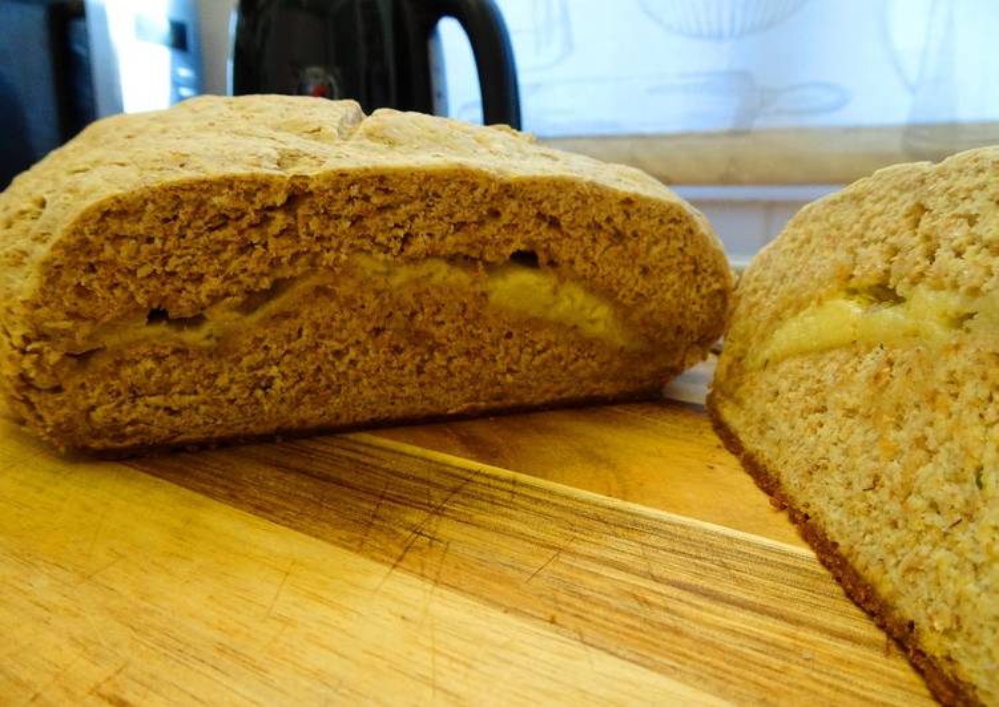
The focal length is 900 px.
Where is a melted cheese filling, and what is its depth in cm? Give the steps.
Position in the image: (393, 275)
Opposite edges: (77, 351), (604, 299)
Span in the image = sqrt((604 - 77)^2 + (351 - 299)^2) = 530 px
Actual span ≈ 13.0 cm
Depth = focal length * actual span / span in the image = 900 * 13.0 / 530 = 22.1 cm
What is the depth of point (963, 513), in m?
0.150
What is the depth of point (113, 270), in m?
0.195
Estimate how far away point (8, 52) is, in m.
0.305
